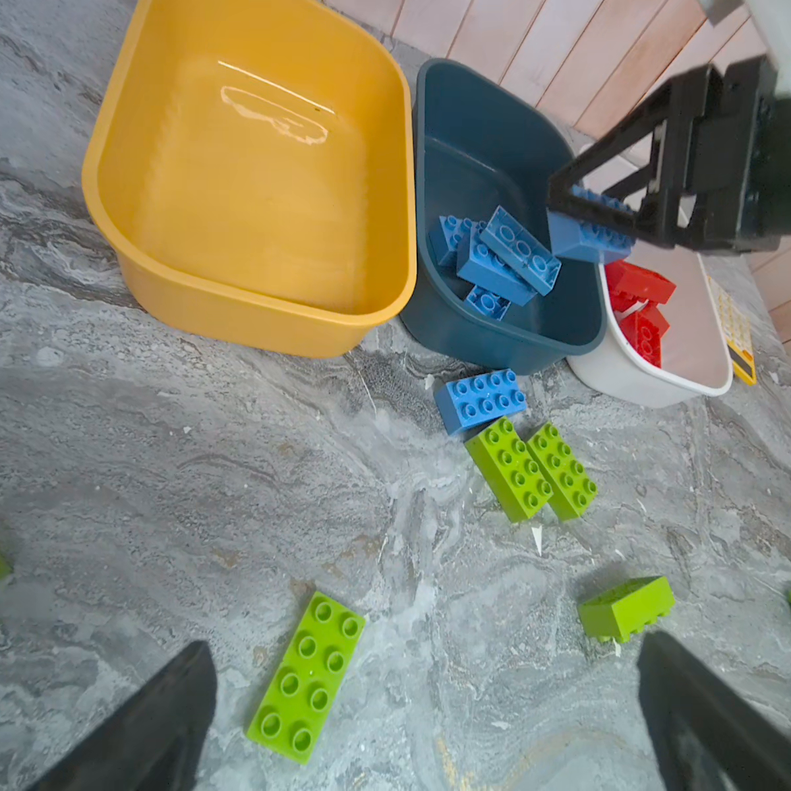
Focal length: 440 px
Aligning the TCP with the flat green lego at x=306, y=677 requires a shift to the left.
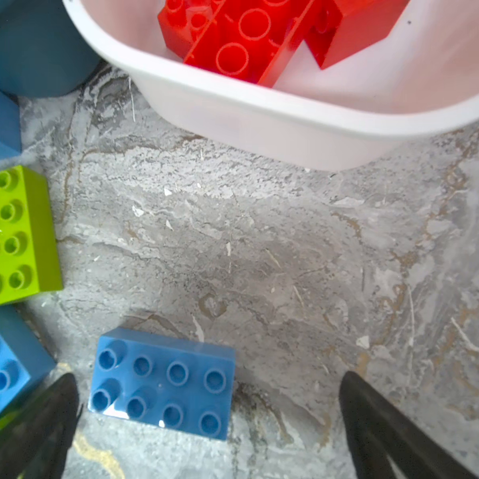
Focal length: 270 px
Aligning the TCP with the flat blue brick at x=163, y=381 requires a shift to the left.
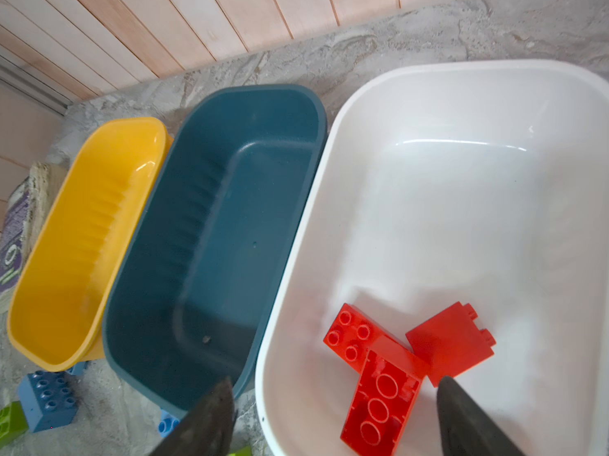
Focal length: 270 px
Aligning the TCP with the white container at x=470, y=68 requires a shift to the right.
